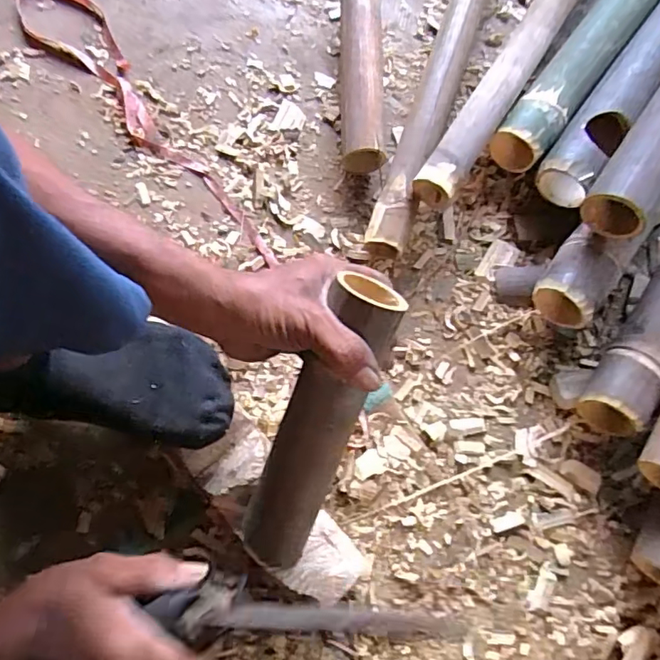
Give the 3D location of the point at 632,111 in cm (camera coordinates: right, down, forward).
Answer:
(34.6, -25.8, 61.9)

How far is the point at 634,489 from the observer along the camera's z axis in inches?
23.73

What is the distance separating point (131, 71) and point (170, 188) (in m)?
0.16

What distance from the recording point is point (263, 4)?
667 mm

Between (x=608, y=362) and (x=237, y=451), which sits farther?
(x=608, y=362)

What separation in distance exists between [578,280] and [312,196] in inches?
11.74

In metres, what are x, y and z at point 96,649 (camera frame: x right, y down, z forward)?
(-0.134, 0.176, 0.323)

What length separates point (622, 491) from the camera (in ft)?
1.96

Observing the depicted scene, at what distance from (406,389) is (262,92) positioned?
397 millimetres

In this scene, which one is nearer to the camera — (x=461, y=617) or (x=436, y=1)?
(x=461, y=617)

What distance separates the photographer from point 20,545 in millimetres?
520

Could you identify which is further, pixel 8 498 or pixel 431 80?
pixel 431 80

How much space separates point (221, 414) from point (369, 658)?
25.7 cm

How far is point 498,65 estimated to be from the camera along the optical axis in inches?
24.48

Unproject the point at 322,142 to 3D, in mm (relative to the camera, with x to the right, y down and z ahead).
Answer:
(-11, -236, 640)

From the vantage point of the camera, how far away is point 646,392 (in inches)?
21.54

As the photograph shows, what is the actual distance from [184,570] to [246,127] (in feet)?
1.58

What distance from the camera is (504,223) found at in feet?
2.12

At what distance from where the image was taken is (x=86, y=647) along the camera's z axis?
0.32 meters

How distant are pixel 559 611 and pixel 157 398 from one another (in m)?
0.43

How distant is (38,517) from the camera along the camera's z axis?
526 millimetres

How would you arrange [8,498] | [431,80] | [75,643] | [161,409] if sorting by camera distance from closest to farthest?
[75,643] → [161,409] → [8,498] → [431,80]

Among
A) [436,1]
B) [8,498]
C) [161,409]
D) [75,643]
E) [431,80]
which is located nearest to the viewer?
[75,643]
